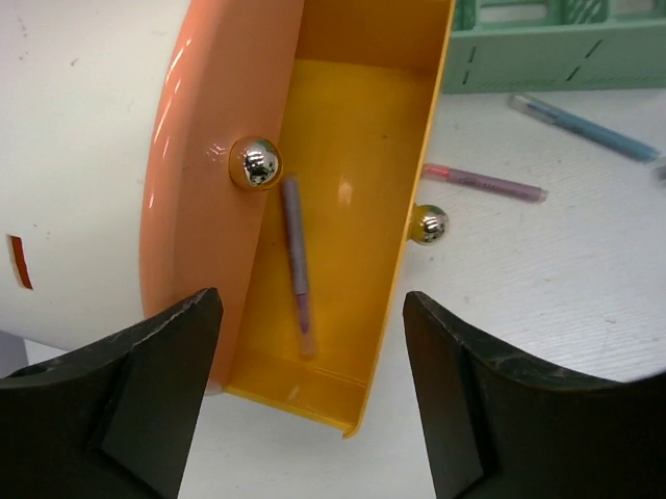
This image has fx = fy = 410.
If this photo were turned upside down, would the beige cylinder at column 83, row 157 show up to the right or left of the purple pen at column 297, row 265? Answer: Right.
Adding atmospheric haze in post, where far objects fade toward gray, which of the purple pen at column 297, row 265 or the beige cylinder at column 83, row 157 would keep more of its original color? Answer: The beige cylinder.
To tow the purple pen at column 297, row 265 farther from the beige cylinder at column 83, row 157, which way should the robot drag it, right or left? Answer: Right.
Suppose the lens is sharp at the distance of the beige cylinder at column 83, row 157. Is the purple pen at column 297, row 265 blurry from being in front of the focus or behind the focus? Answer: Behind the focus.
